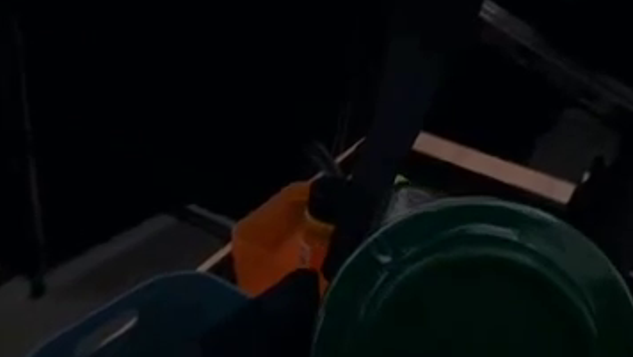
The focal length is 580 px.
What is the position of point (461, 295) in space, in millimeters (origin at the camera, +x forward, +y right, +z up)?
(74, 19, -16)

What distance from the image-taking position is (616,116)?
151 mm

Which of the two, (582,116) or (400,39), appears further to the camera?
(582,116)

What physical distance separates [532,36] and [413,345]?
0.108 meters

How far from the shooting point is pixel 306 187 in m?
0.595

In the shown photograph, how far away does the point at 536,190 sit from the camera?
2.568 feet

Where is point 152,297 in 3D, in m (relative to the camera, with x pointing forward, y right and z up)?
(0.419, -0.113, -0.084)

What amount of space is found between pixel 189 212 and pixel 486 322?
6.990 ft

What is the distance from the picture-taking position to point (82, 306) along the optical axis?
5.596 feet

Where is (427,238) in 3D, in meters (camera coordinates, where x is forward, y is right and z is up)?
(0.077, 0.015, -0.008)

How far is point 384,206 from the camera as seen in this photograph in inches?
6.18

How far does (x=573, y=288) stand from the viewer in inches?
2.84

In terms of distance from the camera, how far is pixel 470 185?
75.5cm

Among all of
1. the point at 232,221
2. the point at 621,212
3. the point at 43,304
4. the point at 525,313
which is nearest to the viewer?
the point at 525,313

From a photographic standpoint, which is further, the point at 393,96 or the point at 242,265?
the point at 242,265

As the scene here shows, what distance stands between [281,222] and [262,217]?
0.029 meters

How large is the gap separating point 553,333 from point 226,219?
211.0cm

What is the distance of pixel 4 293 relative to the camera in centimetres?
171.5

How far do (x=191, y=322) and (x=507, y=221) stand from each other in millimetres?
390

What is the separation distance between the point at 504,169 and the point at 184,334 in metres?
0.563

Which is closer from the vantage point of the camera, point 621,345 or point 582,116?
point 621,345

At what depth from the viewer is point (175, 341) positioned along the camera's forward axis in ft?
1.410

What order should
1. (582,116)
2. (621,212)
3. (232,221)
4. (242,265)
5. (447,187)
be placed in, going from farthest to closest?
(232,221) → (447,187) → (242,265) → (582,116) → (621,212)
